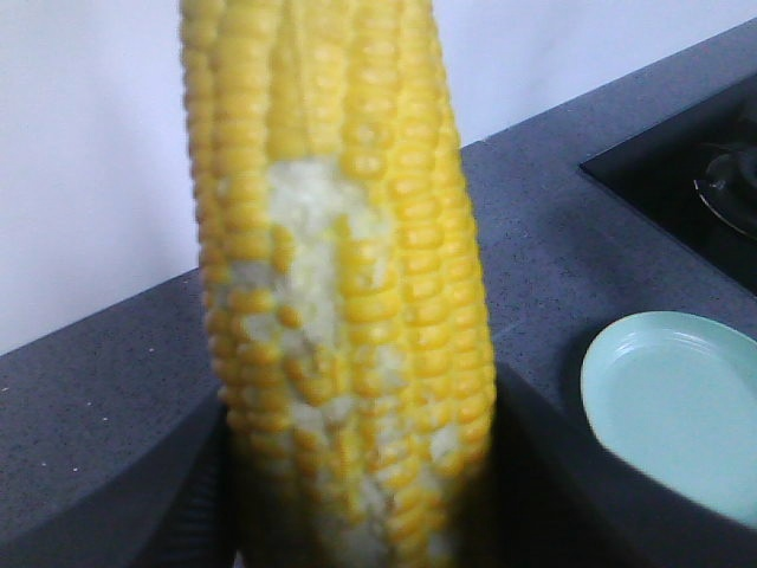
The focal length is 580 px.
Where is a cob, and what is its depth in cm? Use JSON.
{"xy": [340, 266], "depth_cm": 8.5}
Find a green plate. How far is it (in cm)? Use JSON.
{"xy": [668, 378], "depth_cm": 51.6}
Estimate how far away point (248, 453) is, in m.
0.093
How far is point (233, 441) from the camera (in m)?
0.096
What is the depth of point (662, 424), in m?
0.487
